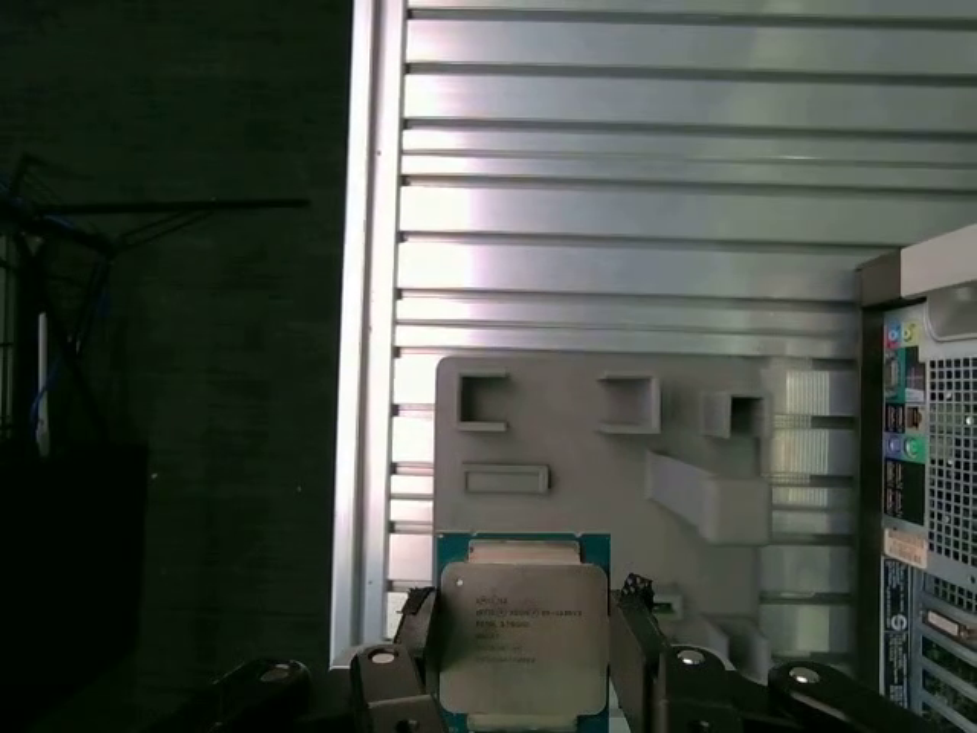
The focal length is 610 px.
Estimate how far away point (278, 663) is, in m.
0.107
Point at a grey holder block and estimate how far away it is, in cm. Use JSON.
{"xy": [727, 510], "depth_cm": 26.4}
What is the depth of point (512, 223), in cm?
41.7
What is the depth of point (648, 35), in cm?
41.8
